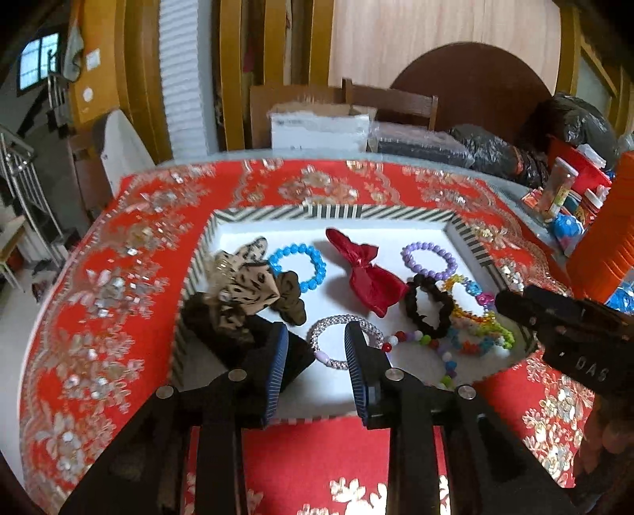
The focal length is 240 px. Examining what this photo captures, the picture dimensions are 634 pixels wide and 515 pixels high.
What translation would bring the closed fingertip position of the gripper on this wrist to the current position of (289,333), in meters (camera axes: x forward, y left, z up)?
(0.060, 0.022, -0.019)

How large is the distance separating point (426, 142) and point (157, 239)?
68.5 cm

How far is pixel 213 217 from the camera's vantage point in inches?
10.33

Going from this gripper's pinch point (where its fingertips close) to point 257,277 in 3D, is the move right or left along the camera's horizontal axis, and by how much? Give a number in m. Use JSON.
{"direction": "left", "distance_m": 0.037}

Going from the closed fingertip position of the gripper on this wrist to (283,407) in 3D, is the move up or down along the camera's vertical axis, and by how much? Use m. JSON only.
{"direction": "down", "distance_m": 0.073}

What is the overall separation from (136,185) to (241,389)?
1.749 feet

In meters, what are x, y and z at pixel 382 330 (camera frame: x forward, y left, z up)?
(0.214, -0.060, -0.060)

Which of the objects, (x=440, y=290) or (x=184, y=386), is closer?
(x=184, y=386)

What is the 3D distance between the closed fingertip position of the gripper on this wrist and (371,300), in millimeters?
83

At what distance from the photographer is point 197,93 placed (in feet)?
2.352

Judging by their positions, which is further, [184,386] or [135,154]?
[135,154]

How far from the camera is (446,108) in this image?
32.84 inches

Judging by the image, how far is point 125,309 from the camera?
20.8 centimetres

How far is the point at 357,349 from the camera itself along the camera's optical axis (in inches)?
3.68

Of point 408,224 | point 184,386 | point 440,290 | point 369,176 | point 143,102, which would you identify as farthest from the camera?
point 143,102

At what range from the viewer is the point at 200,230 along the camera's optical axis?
30.4 cm

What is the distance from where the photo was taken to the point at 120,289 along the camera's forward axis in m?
0.226

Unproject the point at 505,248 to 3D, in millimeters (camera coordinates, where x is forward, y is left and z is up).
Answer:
(320, -315, 30)

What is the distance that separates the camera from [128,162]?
2.249 ft

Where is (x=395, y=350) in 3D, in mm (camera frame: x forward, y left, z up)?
(201, -69, -74)

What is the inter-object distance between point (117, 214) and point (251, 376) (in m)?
0.453

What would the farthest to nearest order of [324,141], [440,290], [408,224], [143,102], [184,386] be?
1. [143,102]
2. [324,141]
3. [408,224]
4. [440,290]
5. [184,386]

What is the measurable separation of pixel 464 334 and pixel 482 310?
0.173 feet

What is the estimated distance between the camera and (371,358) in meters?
0.087

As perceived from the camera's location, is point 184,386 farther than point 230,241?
No

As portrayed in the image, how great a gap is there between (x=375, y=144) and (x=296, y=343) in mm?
558

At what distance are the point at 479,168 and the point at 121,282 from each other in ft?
3.158
